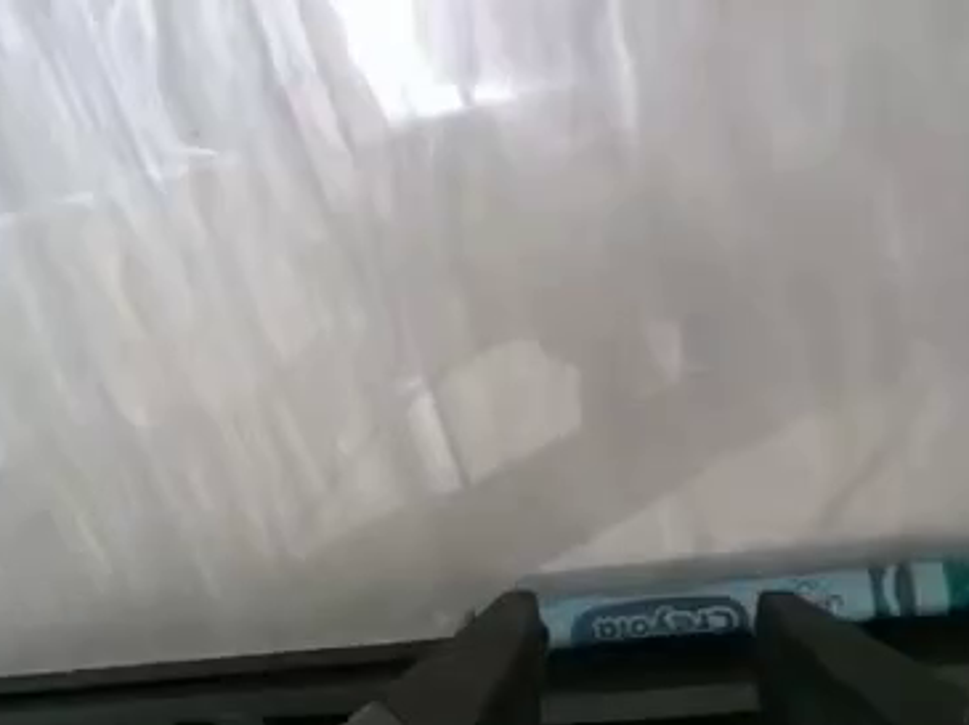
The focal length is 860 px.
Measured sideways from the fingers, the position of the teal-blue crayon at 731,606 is 1 centimeter right.
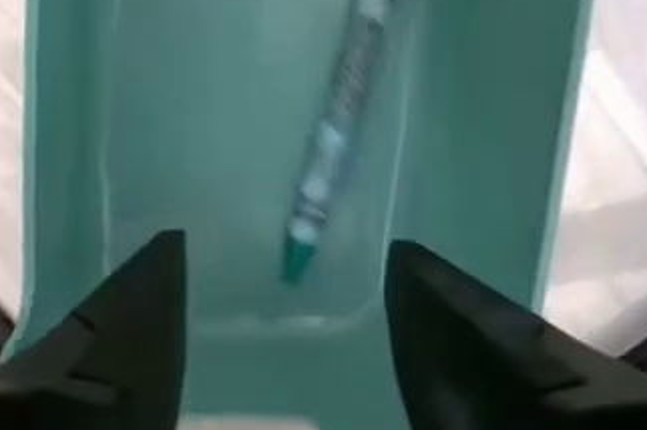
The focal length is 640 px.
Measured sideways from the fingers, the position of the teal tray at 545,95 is 5 centimeters right.
